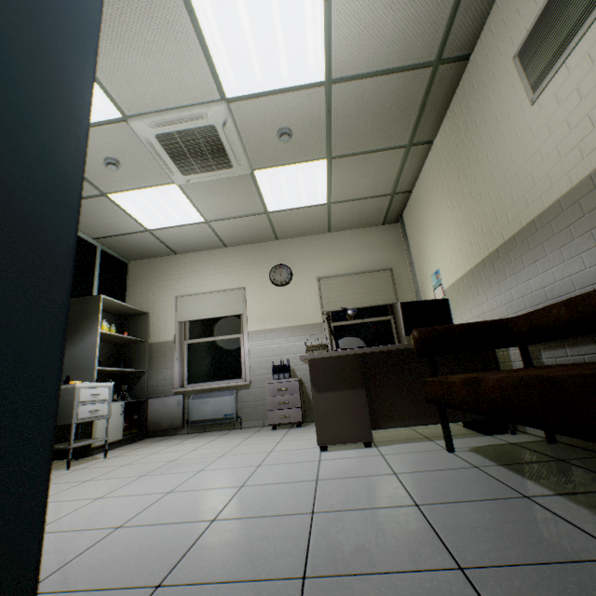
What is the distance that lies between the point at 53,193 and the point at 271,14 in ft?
8.87

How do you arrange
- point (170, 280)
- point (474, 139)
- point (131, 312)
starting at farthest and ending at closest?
point (170, 280) → point (131, 312) → point (474, 139)

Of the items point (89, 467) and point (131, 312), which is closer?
point (89, 467)

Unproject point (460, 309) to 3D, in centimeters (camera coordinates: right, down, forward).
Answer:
(193, 14, 354)

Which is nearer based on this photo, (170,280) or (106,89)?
(106,89)

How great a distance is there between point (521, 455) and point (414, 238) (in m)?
3.48

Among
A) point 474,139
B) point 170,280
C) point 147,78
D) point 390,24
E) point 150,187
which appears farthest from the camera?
point 170,280

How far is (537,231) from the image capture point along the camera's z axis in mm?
2176

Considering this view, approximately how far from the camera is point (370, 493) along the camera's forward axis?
1628 millimetres

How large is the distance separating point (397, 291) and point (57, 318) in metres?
5.27

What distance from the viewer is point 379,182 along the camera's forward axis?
435cm

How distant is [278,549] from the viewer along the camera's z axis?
116 centimetres

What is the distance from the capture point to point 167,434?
4.99 meters

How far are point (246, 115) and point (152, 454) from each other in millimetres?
3869

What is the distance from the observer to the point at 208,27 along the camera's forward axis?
7.49 ft

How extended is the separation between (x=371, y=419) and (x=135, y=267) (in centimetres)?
532

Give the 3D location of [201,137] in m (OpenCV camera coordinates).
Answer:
(-1.02, -1.71, 3.17)

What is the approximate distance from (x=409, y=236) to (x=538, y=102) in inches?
121

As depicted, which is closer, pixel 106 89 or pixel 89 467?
pixel 106 89

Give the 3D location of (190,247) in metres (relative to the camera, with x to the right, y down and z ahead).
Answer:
(-2.04, -0.96, 5.64)

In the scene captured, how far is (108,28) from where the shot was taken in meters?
2.22

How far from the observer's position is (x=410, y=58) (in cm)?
266

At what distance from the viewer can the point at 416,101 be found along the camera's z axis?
10.2 ft
